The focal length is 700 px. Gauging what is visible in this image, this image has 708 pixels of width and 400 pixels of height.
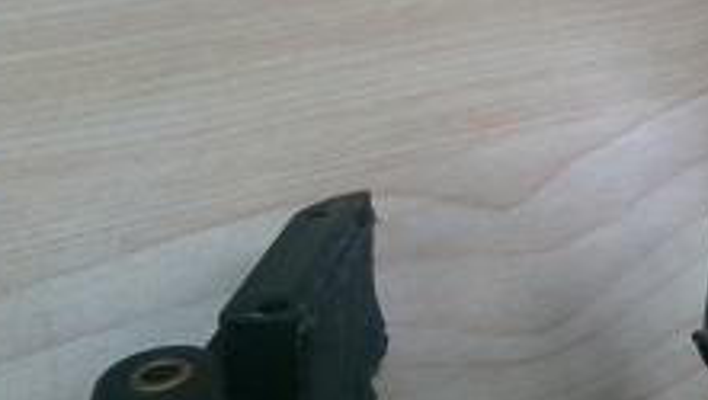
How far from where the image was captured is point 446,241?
0.13 metres

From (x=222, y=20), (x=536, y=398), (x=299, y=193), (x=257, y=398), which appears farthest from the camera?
(x=222, y=20)

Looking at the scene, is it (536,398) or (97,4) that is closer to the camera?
(536,398)

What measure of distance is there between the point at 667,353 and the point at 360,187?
6.3 cm

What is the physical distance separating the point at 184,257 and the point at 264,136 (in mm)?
28

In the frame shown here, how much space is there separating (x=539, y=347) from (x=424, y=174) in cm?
4.0

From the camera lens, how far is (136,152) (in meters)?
0.14

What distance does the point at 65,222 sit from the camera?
0.436ft

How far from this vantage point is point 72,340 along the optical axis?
4.77 inches

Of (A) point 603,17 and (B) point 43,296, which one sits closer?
(B) point 43,296

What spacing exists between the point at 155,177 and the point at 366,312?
61 mm

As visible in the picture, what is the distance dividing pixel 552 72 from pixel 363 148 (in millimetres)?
45

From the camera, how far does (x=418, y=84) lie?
14.5 cm

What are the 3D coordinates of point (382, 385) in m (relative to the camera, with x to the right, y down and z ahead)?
(0.005, 0.030, 0.113)

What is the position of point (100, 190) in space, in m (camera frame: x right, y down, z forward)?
(-0.045, -0.002, 0.136)

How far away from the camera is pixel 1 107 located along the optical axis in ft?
0.48

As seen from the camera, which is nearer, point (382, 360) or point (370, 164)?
point (382, 360)

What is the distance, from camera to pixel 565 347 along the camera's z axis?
0.11 m

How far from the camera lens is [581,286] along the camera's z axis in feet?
0.39

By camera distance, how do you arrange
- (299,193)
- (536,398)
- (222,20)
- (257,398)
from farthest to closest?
(222,20)
(299,193)
(536,398)
(257,398)

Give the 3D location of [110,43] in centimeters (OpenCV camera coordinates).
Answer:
(-4.9, -3.2, 15.5)

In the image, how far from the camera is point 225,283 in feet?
0.41

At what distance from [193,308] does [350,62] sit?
0.06 metres
